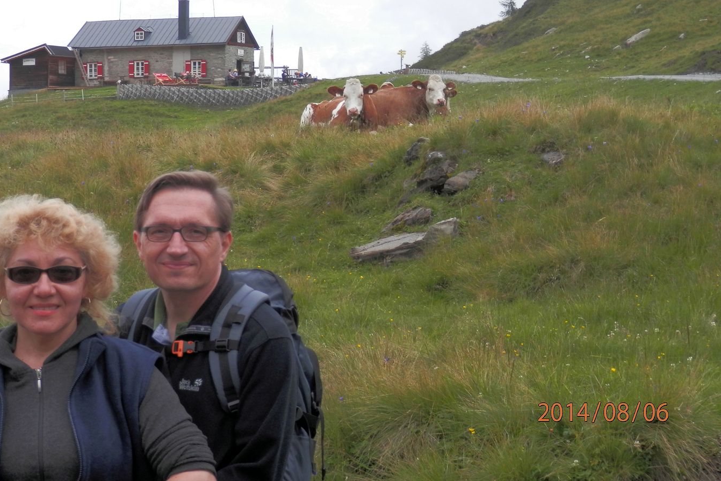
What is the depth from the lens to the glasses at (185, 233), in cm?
336.0
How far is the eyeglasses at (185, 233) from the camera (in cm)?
336.0
